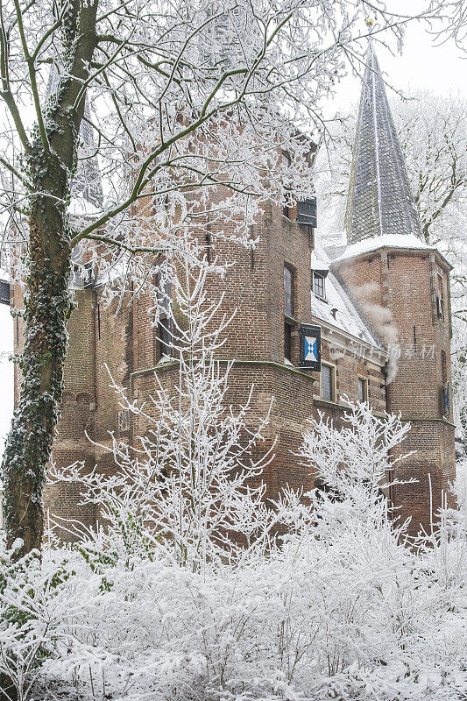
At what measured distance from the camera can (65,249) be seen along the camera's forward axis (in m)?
6.34

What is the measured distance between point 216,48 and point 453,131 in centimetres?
2172

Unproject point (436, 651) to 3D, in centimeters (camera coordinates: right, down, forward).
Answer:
(182, 270, 618)

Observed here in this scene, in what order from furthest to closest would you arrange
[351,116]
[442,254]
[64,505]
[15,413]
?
[442,254], [64,505], [351,116], [15,413]

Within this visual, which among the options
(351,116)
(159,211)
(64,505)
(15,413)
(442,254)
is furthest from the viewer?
(442,254)

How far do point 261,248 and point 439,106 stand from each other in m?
17.0

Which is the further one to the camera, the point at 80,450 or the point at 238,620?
the point at 80,450

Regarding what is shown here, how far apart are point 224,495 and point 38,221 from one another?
9.69ft

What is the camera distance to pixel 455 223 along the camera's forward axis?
87.5ft

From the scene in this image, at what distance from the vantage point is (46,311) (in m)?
6.09

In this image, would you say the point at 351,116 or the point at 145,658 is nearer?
the point at 145,658

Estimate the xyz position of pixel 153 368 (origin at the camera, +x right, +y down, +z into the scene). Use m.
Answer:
(-1.64, 0.37, 14.15)

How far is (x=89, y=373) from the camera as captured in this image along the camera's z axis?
18641mm

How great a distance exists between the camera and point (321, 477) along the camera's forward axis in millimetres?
15086

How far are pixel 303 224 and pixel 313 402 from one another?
4314 mm

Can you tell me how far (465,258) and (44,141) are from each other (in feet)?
78.2

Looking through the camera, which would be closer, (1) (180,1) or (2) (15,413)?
(2) (15,413)

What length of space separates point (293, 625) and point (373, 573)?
745mm

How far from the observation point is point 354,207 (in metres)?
24.9

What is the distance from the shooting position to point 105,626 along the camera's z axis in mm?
5098

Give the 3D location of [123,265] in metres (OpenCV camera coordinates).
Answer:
(-1.53, -1.18, 9.62)

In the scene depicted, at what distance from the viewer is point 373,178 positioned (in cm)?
2438

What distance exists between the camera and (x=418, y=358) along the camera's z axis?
22422 millimetres
